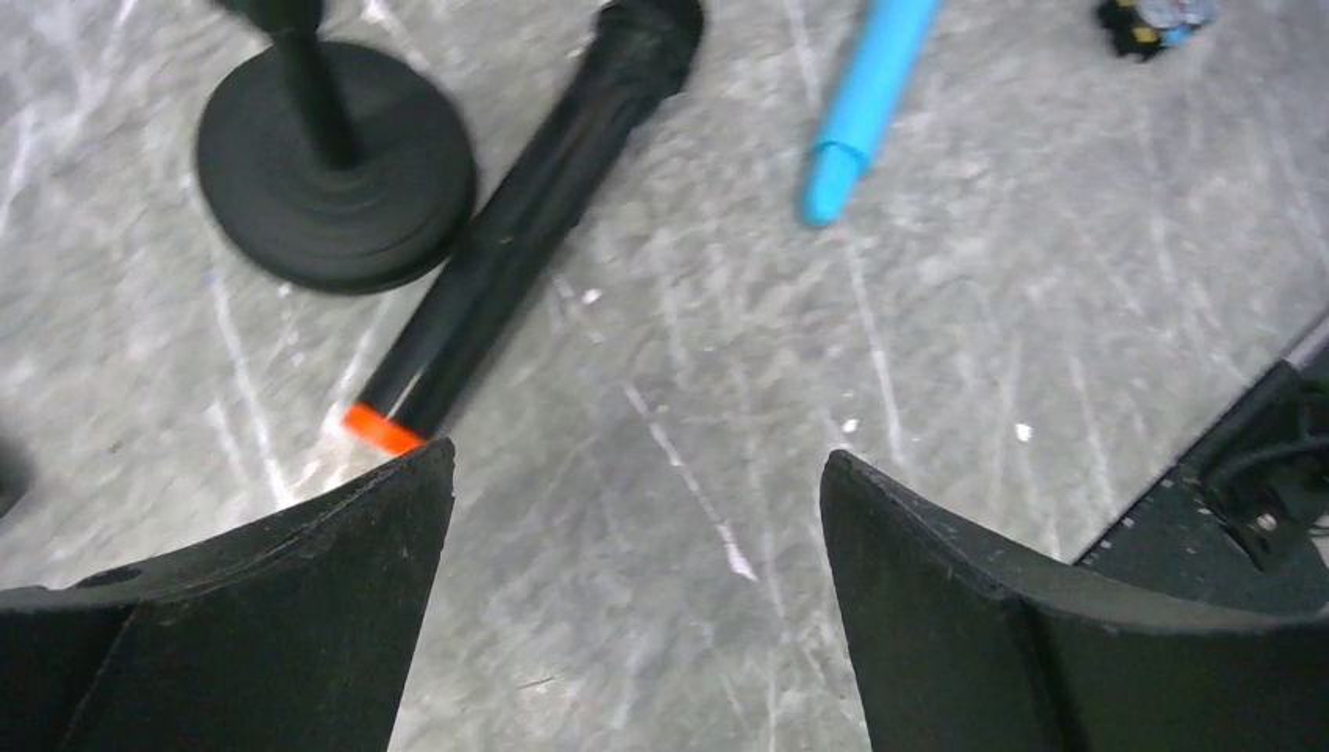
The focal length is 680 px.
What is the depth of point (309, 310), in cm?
27.8
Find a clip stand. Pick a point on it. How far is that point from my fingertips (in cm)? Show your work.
Where the fingertips would meet: at (634, 459), depth: about 14.9 cm
Clip stand: at (334, 157), depth: about 26.4 cm
Forward = object depth - fingertip depth = 26.4 - 14.9 = 11.5 cm
Right of the fingertips: about -12.3 cm
Down from the fingertips: about -10.5 cm
Distance = sqrt(forward^2 + right^2 + down^2) = sqrt(11.5^2 + (-12.3)^2 + (-10.5)^2) = 19.8 cm
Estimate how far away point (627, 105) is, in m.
0.29
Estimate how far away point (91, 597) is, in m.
0.06
